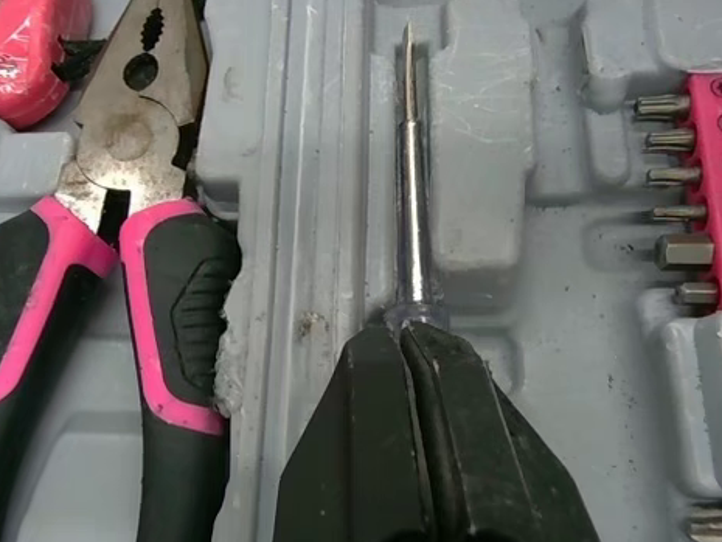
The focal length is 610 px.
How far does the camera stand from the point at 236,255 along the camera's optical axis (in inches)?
4.52

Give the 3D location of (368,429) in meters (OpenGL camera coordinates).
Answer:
(0.001, -0.017, -0.067)

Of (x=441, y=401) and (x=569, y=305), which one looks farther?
(x=569, y=305)

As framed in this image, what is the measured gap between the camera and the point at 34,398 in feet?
0.355

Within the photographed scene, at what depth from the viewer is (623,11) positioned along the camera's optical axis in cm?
12.3

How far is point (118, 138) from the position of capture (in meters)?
0.124

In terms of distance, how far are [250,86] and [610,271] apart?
3.13 inches

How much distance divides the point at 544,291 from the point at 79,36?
0.394 feet

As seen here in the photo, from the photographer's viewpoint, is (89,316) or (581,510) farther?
(89,316)

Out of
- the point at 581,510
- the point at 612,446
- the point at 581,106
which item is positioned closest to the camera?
the point at 581,510

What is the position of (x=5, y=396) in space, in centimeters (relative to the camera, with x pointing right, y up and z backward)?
(-6.3, -2.2, -10.5)

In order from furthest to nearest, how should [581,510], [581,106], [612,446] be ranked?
1. [581,106]
2. [612,446]
3. [581,510]

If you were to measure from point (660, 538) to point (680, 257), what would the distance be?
0.047m

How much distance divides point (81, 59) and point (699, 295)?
13.7 cm

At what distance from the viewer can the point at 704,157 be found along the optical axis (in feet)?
0.368

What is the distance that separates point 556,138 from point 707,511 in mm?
72

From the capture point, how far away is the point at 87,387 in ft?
0.369

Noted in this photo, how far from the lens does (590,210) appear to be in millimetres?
119

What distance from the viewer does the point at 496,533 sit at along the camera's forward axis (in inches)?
2.21

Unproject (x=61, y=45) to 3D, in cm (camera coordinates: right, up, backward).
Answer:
(-6.8, 5.1, -13.7)

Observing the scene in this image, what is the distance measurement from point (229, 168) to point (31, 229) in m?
0.039

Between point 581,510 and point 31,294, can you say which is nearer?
point 581,510

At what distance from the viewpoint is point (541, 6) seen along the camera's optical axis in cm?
13.8
